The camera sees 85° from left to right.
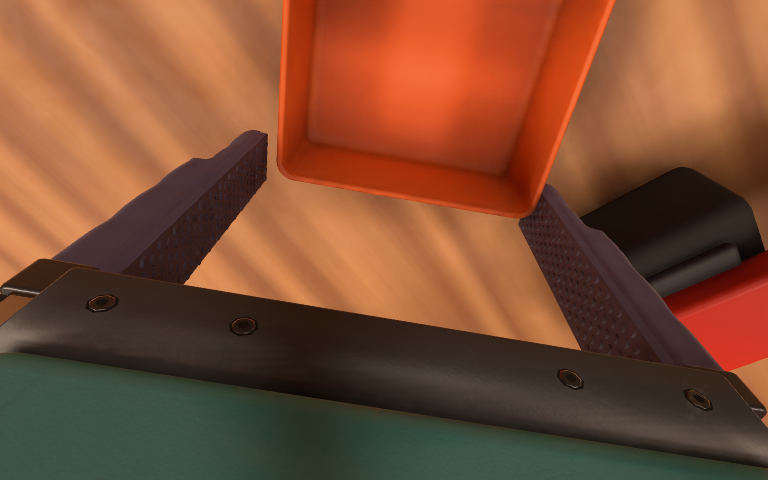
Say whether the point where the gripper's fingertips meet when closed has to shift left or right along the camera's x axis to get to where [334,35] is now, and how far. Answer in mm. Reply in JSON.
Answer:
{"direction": "left", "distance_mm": 32}

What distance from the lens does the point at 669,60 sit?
209 millimetres

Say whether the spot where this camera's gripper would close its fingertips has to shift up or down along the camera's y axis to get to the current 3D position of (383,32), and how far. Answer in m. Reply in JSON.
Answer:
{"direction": "up", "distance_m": 0.073}

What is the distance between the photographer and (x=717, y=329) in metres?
0.196

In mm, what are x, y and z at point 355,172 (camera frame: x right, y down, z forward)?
(-14, -33, 204)

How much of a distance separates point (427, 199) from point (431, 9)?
0.301ft

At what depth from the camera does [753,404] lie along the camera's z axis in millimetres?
91

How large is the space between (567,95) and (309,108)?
4.99 inches

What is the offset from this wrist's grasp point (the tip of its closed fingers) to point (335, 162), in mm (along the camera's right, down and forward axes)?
(-32, -10, 5)

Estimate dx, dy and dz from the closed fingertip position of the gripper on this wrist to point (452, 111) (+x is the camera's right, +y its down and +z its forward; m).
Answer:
(0.029, -0.039, 0.017)

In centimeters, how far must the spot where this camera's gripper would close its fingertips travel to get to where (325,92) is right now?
6.3

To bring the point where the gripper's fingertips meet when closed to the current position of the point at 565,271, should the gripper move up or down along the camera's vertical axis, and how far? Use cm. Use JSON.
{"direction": "down", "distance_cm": 4.1}

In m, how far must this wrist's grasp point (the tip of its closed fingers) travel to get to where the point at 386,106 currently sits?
0.045

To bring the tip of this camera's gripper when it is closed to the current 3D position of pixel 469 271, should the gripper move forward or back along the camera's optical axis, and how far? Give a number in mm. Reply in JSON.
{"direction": "forward", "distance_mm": 70}

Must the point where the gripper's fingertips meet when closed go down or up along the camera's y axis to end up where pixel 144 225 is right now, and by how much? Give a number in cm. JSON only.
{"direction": "down", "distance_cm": 2.5}

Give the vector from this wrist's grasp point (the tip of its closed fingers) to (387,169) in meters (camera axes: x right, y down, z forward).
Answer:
(-0.005, -0.007, 0.009)

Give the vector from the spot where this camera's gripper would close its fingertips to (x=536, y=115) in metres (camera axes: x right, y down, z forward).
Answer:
(0.067, -0.031, -0.003)

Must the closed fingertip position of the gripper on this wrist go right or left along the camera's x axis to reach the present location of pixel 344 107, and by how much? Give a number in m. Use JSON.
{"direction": "left", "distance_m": 0.028}

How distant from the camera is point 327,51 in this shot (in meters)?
0.211
